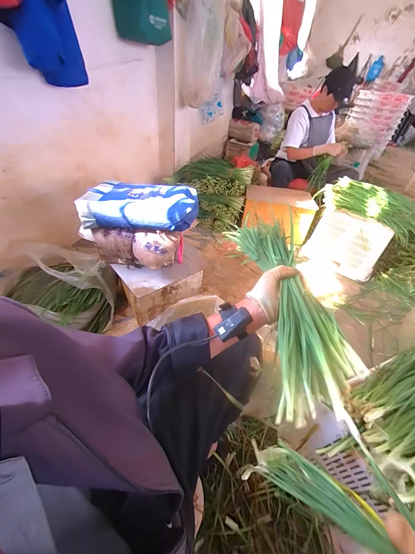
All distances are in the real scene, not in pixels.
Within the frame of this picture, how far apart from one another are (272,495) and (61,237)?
154.8 centimetres

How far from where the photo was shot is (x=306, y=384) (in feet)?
1.15

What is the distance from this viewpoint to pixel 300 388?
0.35 metres

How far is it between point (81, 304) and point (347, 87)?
7.614 feet

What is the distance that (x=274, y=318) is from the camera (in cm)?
45.5

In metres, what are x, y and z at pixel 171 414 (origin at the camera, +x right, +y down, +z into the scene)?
(-0.073, 0.275, 0.462)

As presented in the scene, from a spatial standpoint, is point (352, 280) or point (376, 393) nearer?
point (376, 393)

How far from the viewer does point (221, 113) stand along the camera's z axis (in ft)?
7.89

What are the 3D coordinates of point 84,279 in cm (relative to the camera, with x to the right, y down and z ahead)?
(-55.7, 1.0, 104.2)

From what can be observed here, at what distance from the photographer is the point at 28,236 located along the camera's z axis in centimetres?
115.5

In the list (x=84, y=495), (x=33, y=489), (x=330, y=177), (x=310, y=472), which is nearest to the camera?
(x=33, y=489)

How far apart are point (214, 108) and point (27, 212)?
1999 millimetres

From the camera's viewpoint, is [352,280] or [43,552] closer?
[43,552]

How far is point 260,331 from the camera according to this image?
1.06 meters

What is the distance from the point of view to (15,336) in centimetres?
23.8

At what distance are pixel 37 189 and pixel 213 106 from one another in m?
1.89

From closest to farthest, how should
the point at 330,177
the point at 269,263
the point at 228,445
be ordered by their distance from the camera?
the point at 269,263 < the point at 228,445 < the point at 330,177

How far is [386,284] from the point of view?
162.3 cm

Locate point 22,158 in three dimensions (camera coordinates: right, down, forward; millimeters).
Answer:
(-811, -517, 1009)

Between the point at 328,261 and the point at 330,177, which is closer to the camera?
the point at 328,261

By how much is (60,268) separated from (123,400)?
1106mm

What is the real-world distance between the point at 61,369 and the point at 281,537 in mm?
840

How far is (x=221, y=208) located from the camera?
5.915 ft
